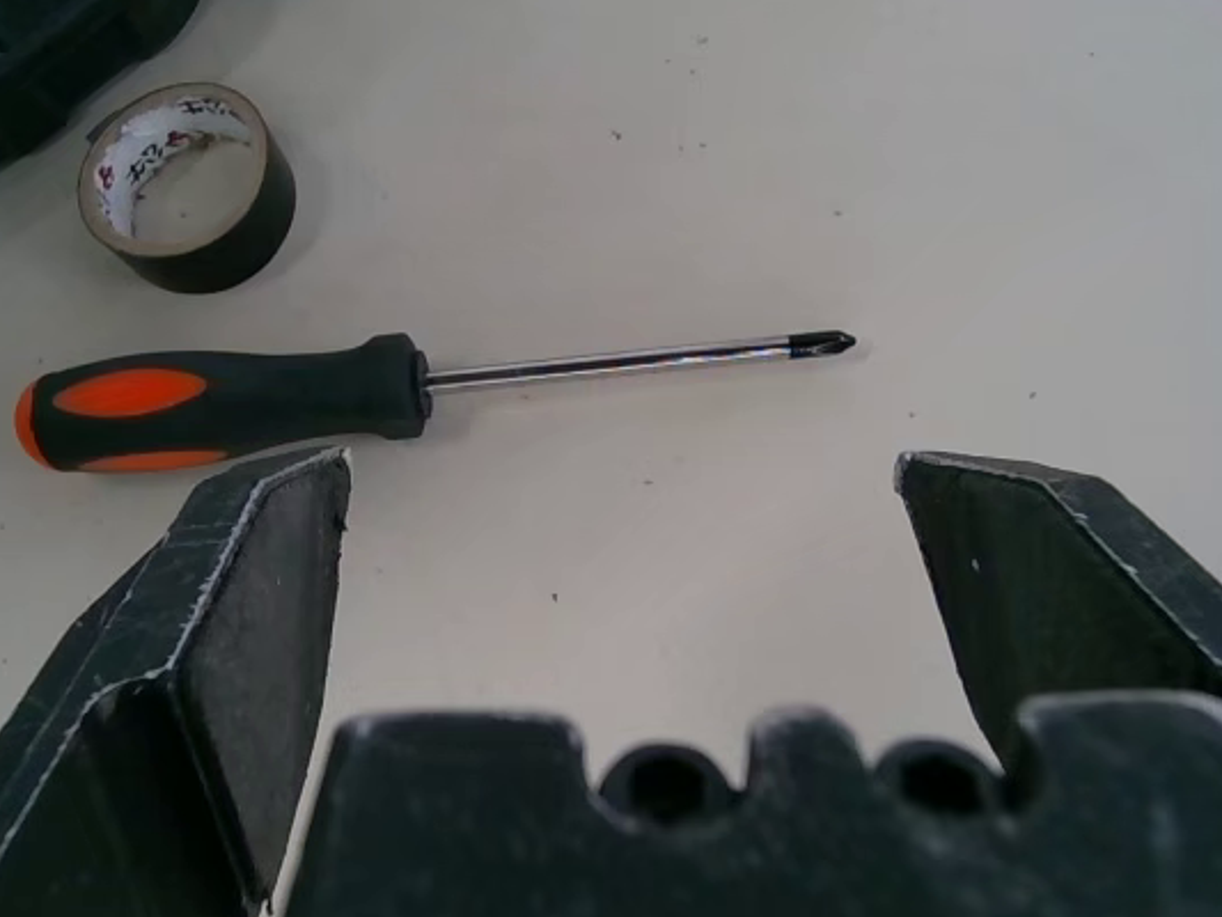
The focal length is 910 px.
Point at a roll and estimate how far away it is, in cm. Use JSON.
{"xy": [186, 184], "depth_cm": 23.5}
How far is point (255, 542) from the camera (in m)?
0.072
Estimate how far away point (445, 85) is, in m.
0.245
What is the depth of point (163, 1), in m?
0.241
